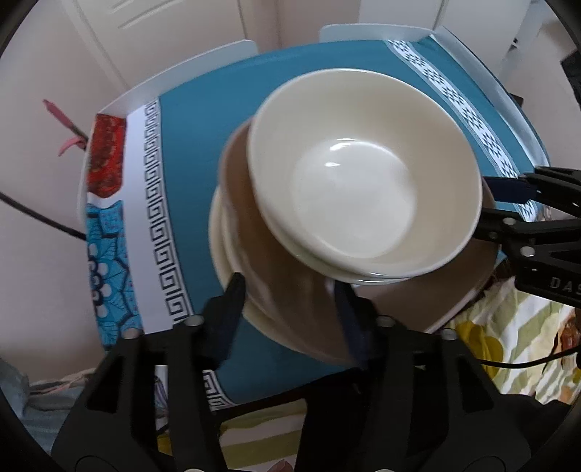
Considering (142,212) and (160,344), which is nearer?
(160,344)

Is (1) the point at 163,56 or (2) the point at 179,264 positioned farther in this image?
(1) the point at 163,56

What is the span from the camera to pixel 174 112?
0.285 meters

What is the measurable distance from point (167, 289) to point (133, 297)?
5.2 centimetres

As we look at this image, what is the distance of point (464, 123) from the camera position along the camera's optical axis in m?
0.267

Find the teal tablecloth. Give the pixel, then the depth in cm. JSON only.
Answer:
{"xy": [203, 145], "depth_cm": 26.3}

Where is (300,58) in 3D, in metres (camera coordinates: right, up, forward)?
(0.016, 0.295, 0.309)

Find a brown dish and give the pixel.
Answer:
(275, 290)

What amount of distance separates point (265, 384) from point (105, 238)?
266 millimetres

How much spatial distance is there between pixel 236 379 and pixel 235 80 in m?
0.406

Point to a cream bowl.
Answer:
(363, 171)

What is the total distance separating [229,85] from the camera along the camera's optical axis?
0.295 meters

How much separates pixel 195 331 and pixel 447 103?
460 mm

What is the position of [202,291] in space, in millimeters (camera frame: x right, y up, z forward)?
(-90, -65, 207)

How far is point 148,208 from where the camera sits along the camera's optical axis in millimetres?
237

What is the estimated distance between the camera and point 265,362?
0.184 meters

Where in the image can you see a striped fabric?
(508, 333)

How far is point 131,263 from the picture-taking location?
0.215 m

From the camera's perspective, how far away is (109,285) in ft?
0.669

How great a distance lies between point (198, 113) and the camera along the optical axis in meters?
0.281
